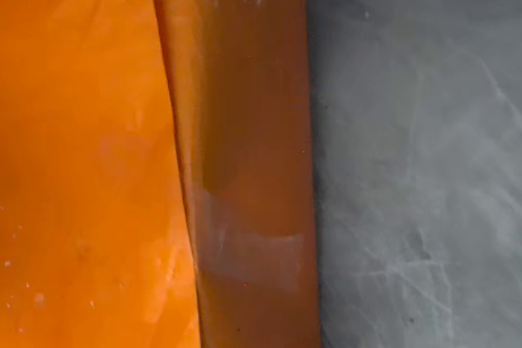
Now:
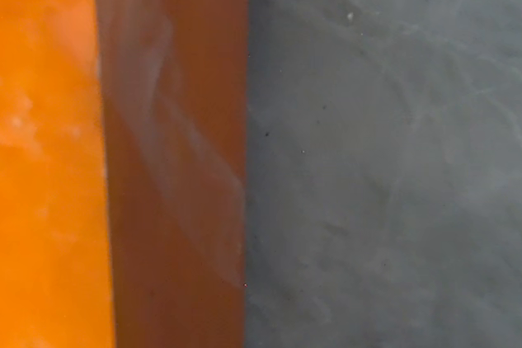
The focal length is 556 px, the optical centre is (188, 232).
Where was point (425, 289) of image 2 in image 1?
[439, 189]
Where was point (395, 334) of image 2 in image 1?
[424, 221]
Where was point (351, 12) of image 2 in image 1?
[367, 11]
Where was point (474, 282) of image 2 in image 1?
[470, 179]
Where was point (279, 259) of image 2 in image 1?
[347, 187]
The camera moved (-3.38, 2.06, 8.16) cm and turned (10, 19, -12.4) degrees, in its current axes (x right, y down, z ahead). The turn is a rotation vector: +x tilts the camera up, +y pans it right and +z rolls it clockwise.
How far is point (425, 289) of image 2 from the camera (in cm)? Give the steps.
Match in image 1: (439, 189)
Lens distortion: small
Without the rotation = (439, 189) rotated by (-10, -19, 12.4) degrees = (235, 318)
Parallax in x = 235 − 425 = -190 px
Pixels from centre = 235 − 188 = 47 px
Depth = (focal length × move right − pixels from centre × move ahead) / parallax = (556 × (-3.38) − 47 × 8.16) / (-190) = (-1879.28 − 383.52) / (-190) = -2262.8 / (-190) = 11.9 cm
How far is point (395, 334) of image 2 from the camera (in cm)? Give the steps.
Match in image 1: (424, 221)
Lens distortion: small, but non-square pixels can throw off triangulation
Depth ≈ 11.9 cm
